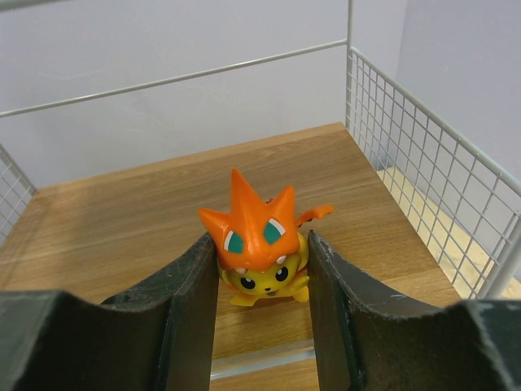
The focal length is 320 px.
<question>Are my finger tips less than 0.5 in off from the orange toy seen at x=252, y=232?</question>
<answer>nope</answer>
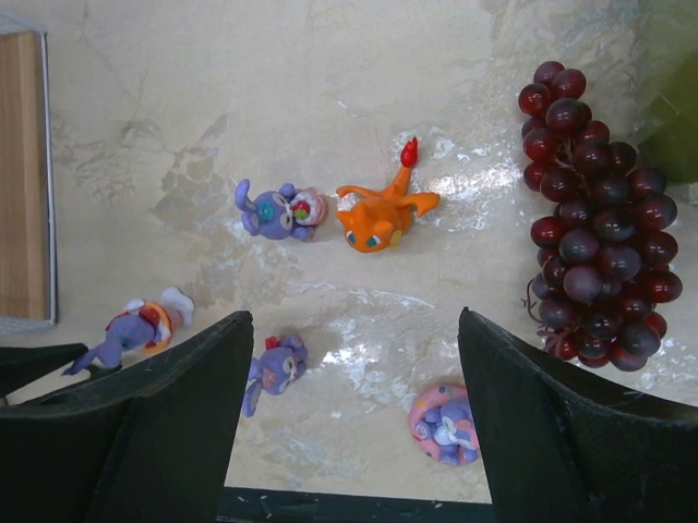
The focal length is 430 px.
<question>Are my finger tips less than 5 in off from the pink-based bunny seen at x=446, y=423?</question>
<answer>nope</answer>
